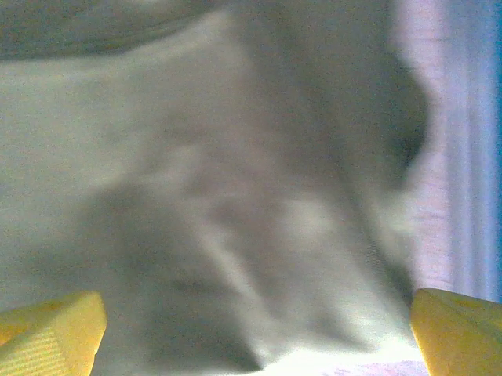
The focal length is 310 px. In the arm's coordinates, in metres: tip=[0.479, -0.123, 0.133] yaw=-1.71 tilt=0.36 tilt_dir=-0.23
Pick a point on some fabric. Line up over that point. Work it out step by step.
Fabric: pixel (202, 168)
Going straight down, the gripper lands at: (251, 241)
Offset right in the picture ≈ -0.025 m
Offset up in the picture ≈ 0.040 m
Picture right, in the arm's axes = (cos(yaw), sin(yaw)) = (cos(-1.71), sin(-1.71)) = (-0.139, -0.990)
Picture up, in the arm's axes = (-sin(yaw), cos(yaw)) = (0.990, -0.139)
Move = offset right × picture right + offset up × picture up = -0.025 × (-0.139, -0.990) + 0.040 × (0.990, -0.139) = (0.043, 0.019) m
New position = tip + move = (0.479, -0.123) + (0.043, 0.019) = (0.522, -0.104) m
Length of the move = √(0.043² + 0.019²) = 0.047 m
Lined up to begin with (within 0.02 m)? 0.047 ≥ 0.02, so no
